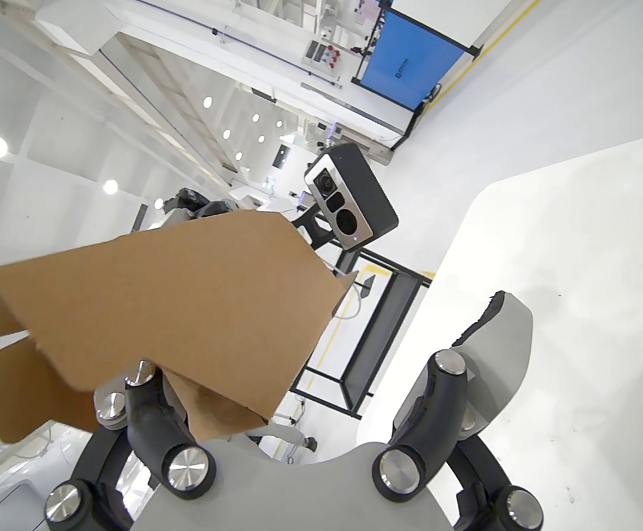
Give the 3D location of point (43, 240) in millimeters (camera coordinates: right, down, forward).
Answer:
(-3298, -290, 3124)

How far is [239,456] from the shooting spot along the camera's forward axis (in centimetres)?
5.9

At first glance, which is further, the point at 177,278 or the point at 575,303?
the point at 575,303

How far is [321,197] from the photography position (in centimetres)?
20.5

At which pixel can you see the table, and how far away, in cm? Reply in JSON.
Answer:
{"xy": [599, 266], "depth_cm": 29.0}

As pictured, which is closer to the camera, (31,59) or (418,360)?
(418,360)

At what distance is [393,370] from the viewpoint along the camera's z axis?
0.60 meters

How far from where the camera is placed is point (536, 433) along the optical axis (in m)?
0.28

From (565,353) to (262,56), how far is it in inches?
159.98

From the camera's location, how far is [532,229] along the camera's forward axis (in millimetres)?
404

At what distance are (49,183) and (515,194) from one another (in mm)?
4328

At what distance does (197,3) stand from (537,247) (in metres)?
4.09

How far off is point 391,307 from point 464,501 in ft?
4.83

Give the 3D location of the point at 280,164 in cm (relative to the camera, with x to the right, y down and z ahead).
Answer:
(-84.6, -182.7, 535.3)

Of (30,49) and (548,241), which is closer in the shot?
(548,241)

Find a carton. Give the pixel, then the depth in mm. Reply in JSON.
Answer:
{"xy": [181, 302], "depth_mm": 94}

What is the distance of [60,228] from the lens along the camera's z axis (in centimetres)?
329.0

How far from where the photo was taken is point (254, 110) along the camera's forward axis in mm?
5381

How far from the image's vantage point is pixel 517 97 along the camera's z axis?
192.5 centimetres
